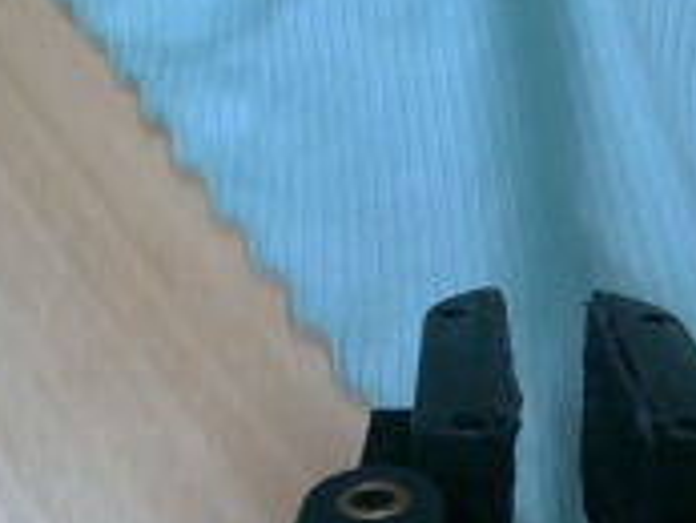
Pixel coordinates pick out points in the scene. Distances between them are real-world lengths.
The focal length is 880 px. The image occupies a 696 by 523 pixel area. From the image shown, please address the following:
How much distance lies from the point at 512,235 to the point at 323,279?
3.2 centimetres

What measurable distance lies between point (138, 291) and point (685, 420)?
0.101 m

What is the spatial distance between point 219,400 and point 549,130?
0.073 m

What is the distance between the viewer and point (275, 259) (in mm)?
152

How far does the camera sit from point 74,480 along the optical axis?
133 millimetres

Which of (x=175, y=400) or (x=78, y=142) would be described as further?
(x=78, y=142)

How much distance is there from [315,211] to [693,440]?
9.7cm

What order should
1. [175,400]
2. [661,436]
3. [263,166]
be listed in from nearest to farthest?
[661,436], [175,400], [263,166]

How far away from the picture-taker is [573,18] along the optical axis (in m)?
0.167

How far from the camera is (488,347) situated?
0.089m

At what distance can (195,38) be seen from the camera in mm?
185

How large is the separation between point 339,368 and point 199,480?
2.7 cm

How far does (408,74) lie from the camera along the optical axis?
0.560 feet

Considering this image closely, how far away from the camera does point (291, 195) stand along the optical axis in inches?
6.26

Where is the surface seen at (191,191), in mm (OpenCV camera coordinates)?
(-27, -12, 162)

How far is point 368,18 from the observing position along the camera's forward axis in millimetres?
180

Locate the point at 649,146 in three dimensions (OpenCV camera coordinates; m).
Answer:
(0.053, -0.020, 0.149)

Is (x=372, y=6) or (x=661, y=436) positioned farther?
(x=372, y=6)

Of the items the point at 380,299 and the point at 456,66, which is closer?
the point at 380,299

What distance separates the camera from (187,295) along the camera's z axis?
5.89 inches

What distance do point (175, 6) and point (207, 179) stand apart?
0.047 m

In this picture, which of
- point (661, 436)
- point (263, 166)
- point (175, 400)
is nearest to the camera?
point (661, 436)

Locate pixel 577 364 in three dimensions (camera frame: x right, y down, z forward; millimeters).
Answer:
(32, 14, 120)
